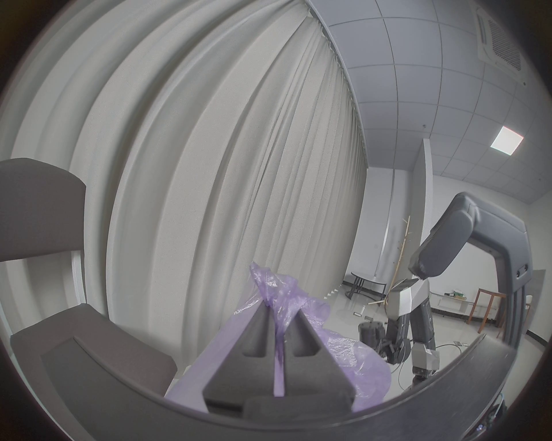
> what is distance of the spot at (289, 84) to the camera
Around 0.597 meters.
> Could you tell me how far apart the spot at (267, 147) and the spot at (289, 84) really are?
Around 0.411 meters.
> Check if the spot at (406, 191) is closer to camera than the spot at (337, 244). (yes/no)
No.
